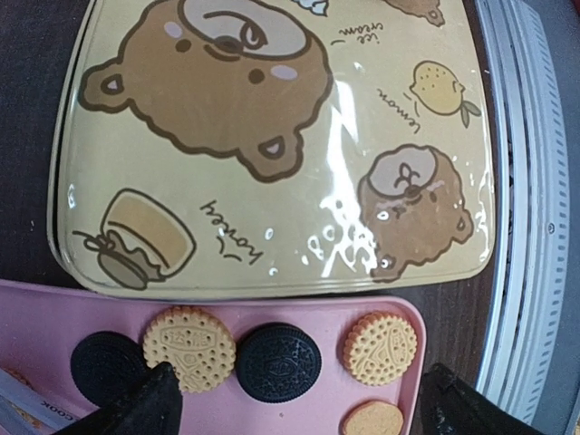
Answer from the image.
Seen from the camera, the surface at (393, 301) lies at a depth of 0.165 m.
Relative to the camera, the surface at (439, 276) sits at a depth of 0.120 m.
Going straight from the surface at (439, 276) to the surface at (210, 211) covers 0.095 m.
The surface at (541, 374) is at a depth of 0.229 m.
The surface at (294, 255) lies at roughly 0.102 m from the camera.
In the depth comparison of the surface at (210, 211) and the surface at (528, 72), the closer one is the surface at (210, 211).
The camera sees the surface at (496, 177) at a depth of 0.206 m.
